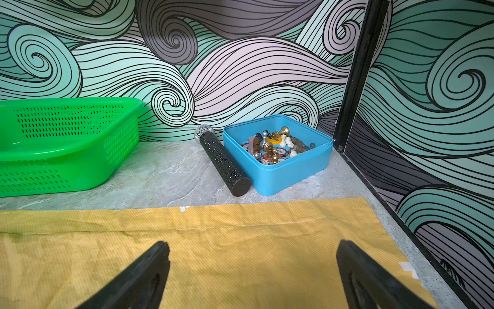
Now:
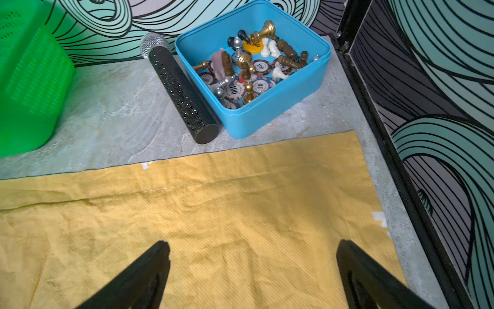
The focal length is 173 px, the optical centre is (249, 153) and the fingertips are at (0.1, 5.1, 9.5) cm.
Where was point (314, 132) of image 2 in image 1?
[329, 195]
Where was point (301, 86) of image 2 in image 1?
[314, 160]
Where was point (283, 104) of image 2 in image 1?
[301, 172]
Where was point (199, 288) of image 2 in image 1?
out of view
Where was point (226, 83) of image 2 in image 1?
[255, 156]
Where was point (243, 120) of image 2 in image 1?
[272, 176]
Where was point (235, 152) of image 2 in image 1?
[263, 205]
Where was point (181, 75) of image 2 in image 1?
[222, 148]
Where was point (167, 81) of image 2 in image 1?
[211, 150]
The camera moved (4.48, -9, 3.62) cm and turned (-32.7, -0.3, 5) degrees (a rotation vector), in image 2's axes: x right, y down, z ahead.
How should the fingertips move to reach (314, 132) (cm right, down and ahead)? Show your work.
Same point in image 1: (329, 195)
Lens distortion: small, but non-square pixels can throw off triangulation
Depth by eye ≈ 25.9 cm
Right of the camera ≈ 9.8 cm
Down from the camera ≈ -2.9 cm
From the fingertips = (right, down, depth) − fingertips = (9.8, -2.9, 25.9) − (0.1, 5.1, 9.5) = (9.7, -8.0, 16.4) cm
Between the fingers? no
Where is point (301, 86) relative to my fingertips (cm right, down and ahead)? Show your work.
Same point in image 1: (314, 160)
Lens distortion: small, but non-square pixels can throw off triangulation
Depth by eye ≈ 25.2 cm
Right of the camera ≈ 7.6 cm
Down from the camera ≈ -8.9 cm
From the fingertips = (right, down, depth) − fingertips = (7.6, -8.9, 25.2) − (0.1, 5.1, 9.5) = (7.5, -14.0, 15.7) cm
Between the fingers? no
